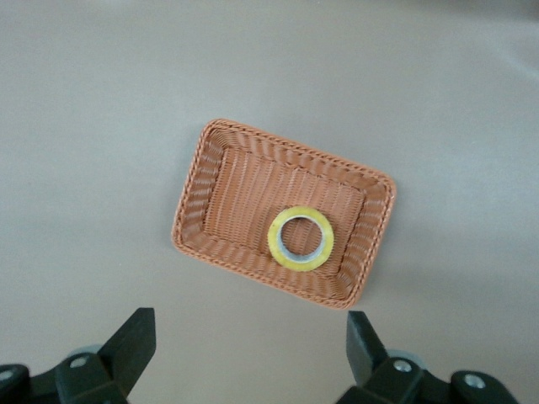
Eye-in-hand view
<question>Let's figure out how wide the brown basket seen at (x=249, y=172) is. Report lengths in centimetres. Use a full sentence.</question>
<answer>To fit around the brown basket seen at (x=249, y=172), the fingers should spread 24.4cm.</answer>
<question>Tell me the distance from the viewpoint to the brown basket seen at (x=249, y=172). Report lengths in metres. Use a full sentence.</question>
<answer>From the viewpoint of this photo, the brown basket seen at (x=249, y=172) is 0.618m away.</answer>
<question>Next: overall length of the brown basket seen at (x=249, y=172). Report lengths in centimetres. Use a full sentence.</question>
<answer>Measured along its longest side, the brown basket seen at (x=249, y=172) is about 34.4cm.</answer>
